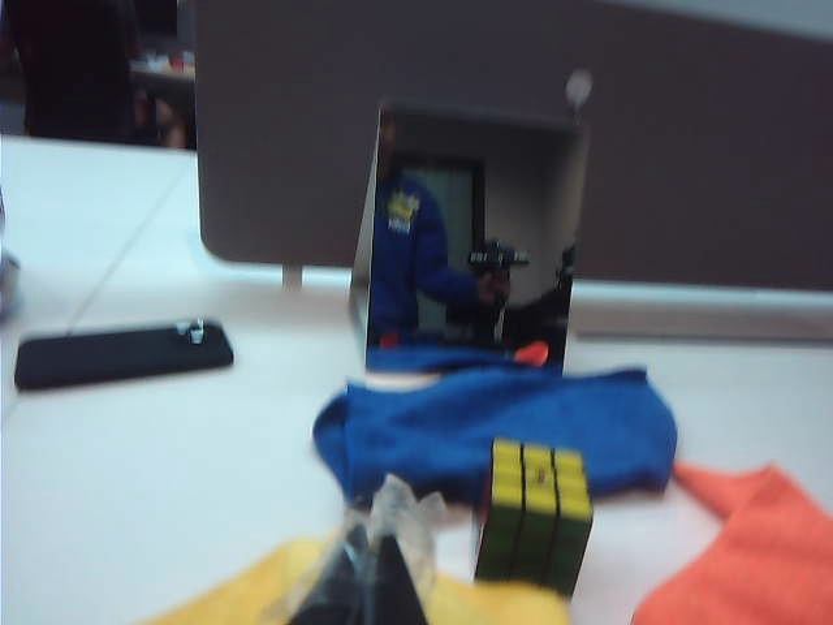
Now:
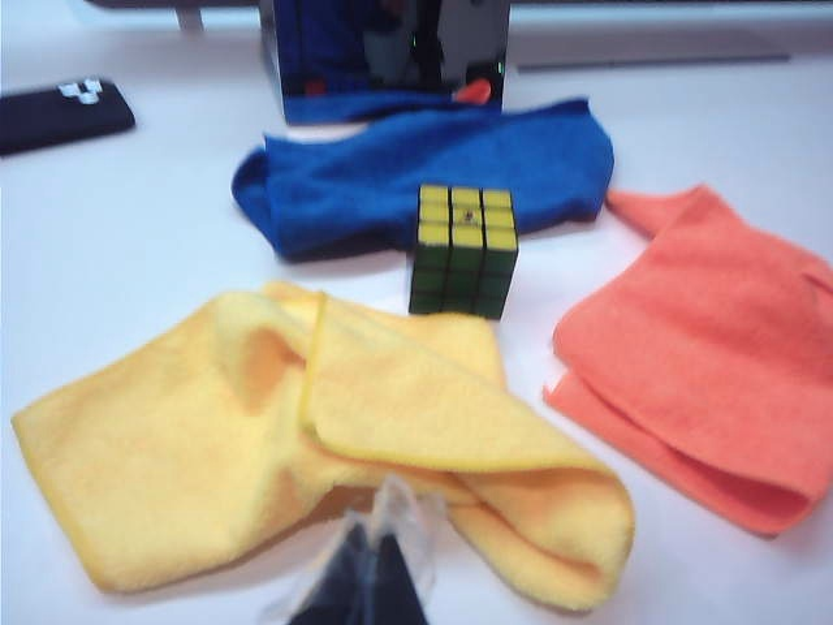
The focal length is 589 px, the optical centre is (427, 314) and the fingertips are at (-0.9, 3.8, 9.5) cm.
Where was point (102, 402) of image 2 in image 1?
out of view
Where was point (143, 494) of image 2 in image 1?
out of view
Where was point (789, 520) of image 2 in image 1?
out of view
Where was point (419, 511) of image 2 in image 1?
out of view
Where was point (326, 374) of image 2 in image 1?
out of view
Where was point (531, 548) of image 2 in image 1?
out of view
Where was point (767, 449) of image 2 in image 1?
out of view
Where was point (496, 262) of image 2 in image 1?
[569, 530]
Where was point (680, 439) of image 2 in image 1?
out of view
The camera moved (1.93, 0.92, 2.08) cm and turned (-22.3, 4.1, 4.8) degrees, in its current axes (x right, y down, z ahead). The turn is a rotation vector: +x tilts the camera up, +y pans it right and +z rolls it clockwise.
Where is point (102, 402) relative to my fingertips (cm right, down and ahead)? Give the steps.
Match in image 1: out of view, so can't triangulate
Estimated depth ≈ 28.2 cm
Right of the camera ≈ -15.4 cm
Down from the camera ≈ 4.2 cm
From the fingertips = (right, down, depth) - fingertips = (-15.4, 4.2, 28.2) - (-0.9, 3.8, 9.5) = (-14.5, 0.4, 18.7) cm
Between the fingers? no
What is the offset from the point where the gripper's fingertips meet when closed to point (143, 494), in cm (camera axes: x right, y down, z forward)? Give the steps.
Match in image 1: out of view, so can't triangulate
Estimated depth ≈ 25.4 cm
Right of the camera ≈ -12.1 cm
Down from the camera ≈ 7.7 cm
From the fingertips = (right, down, depth) - fingertips = (-12.1, 7.7, 25.4) - (-0.9, 3.8, 9.5) = (-11.2, 3.9, 15.9) cm
Between the fingers? no
